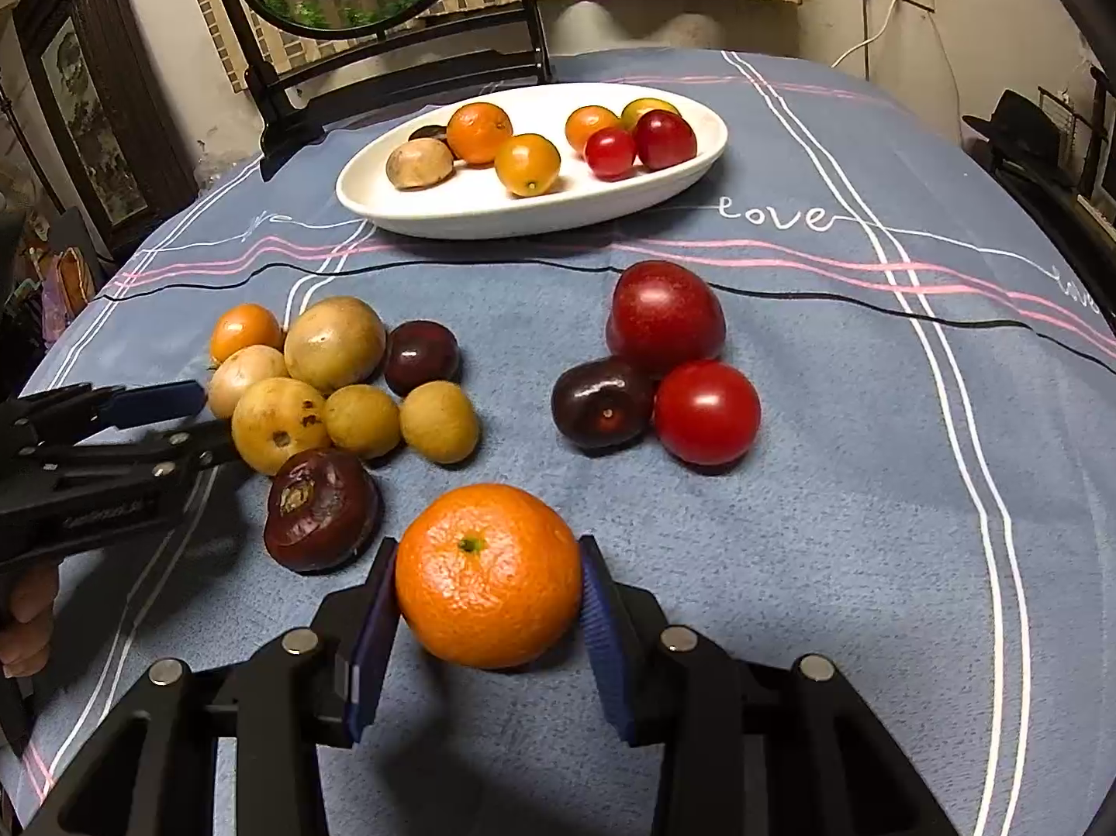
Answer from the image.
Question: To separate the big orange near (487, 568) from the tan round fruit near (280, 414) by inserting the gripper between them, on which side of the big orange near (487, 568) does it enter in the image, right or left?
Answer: Left

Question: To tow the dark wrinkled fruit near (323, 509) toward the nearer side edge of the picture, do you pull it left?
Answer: Yes

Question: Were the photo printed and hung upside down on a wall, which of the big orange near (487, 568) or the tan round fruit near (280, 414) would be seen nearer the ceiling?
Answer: The big orange

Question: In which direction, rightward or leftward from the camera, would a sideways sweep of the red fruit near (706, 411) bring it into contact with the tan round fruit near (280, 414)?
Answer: Leftward

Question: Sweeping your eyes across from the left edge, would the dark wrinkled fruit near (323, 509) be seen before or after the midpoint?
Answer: Before

